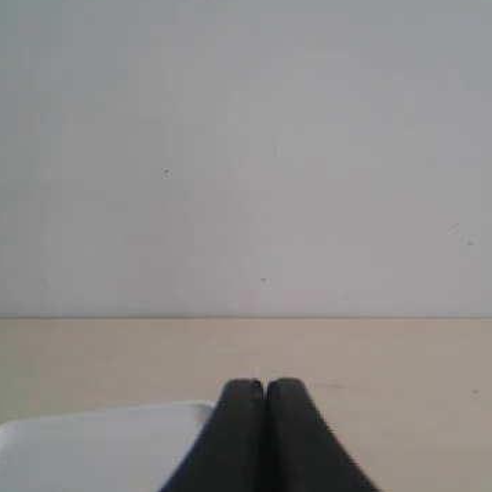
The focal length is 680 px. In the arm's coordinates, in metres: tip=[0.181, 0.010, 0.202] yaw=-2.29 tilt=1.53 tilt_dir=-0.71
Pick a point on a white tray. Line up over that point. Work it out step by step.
White tray: pixel (44, 491)
Going straight down, the gripper lands: below the picture
Gap right in the picture ≈ -0.167 m
Gap up in the picture ≈ 0.280 m
Picture right, in the arm's axes = (cos(yaw), sin(yaw)) = (cos(-2.29), sin(-2.29)) = (-0.659, -0.752)
Picture up, in the arm's axes = (-sin(yaw), cos(yaw)) = (0.752, -0.659)
Move = gap right · picture right + gap up · picture up = -0.167 · (-0.659, -0.752) + 0.280 · (0.752, -0.659) = (0.321, -0.059) m
Target = tip + move = (0.181, 0.010) + (0.321, -0.059) = (0.502, -0.049) m
Length of the move = √(0.321² + (-0.059)²) = 0.326 m
Lined up to begin with (within 0.02 m)? 0.326 ≥ 0.02, so no
